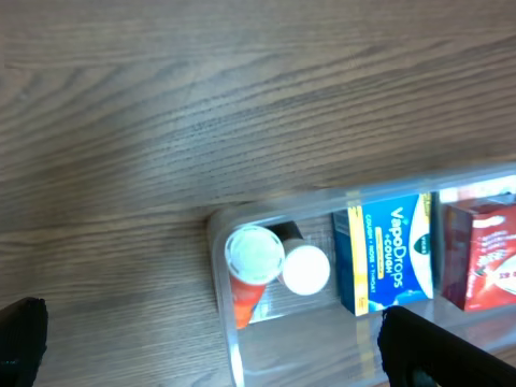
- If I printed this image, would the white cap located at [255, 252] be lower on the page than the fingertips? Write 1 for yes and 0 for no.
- 0
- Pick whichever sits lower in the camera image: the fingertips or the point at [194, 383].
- The point at [194, 383]
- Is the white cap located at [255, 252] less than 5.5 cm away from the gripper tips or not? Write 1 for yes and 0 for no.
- 0
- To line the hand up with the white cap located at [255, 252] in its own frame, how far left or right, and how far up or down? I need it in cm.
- Right by 2.5 cm; down by 4.4 cm
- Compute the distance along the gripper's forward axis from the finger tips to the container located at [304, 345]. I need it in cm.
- Around 14.3 cm
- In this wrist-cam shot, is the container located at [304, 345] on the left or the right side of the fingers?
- Right
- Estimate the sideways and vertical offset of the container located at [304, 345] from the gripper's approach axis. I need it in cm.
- Right by 8.1 cm; down by 17.9 cm
